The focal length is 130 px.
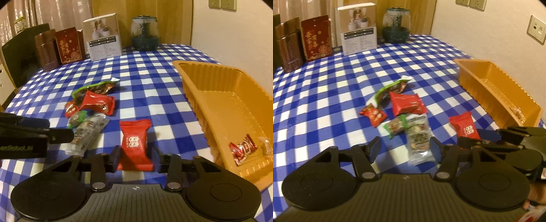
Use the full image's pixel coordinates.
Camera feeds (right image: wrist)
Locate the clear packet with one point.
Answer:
[419,142]

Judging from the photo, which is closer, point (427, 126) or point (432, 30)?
point (427, 126)

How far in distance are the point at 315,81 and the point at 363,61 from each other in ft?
0.539

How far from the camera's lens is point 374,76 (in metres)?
0.320

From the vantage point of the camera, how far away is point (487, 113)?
0.265 m

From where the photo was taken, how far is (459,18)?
474 mm

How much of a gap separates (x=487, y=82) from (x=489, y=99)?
0.605 ft

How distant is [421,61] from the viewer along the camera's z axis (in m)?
0.409

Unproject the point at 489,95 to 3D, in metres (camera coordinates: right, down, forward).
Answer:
(0.184, -0.027, 0.233)

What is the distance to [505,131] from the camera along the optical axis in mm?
153

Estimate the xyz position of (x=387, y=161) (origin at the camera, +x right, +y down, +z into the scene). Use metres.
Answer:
(-0.027, 0.079, 0.176)

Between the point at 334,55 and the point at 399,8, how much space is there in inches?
12.71

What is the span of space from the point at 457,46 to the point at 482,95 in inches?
16.98

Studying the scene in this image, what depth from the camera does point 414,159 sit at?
0.169 m

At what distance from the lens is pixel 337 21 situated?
37.8 cm

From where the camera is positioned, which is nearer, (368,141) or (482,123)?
(368,141)

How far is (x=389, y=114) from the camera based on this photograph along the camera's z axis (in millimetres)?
241

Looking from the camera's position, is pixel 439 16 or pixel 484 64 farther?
pixel 439 16
